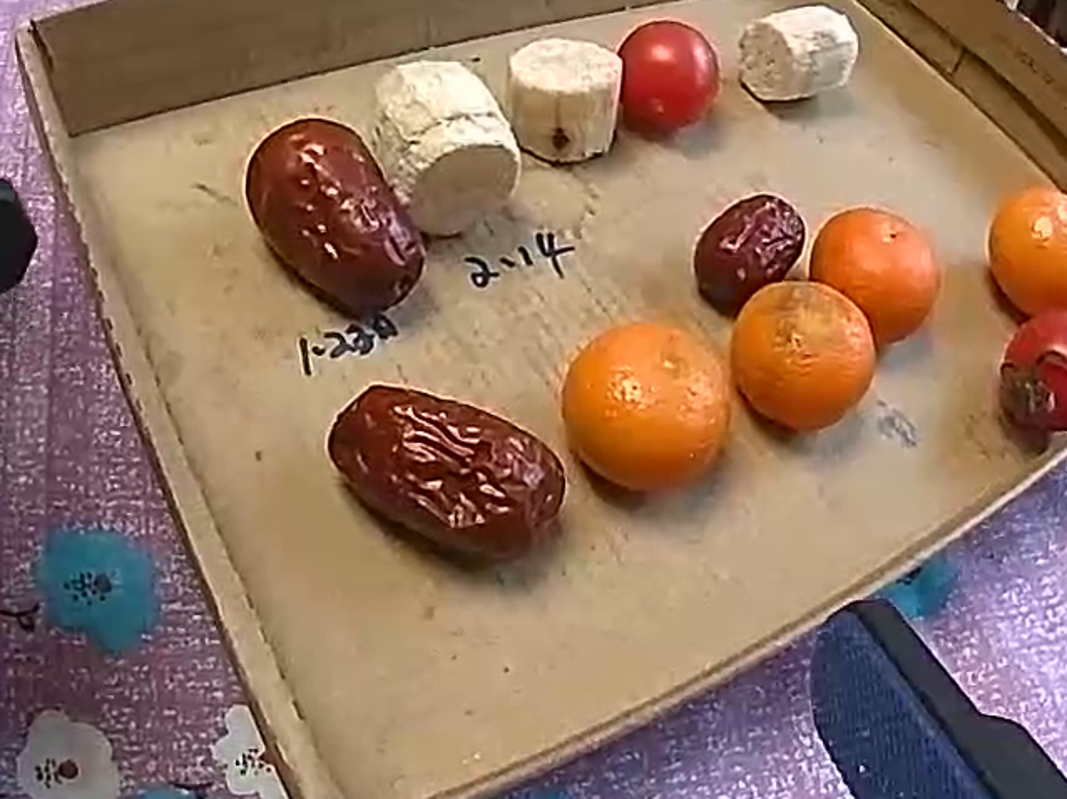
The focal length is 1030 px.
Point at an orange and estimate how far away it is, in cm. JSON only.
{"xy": [644, 402], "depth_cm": 18.8}
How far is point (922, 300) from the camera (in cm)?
22.1
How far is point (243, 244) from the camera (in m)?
0.242
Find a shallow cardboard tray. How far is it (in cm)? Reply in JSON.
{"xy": [412, 689], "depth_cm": 17.3}
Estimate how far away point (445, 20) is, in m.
0.299
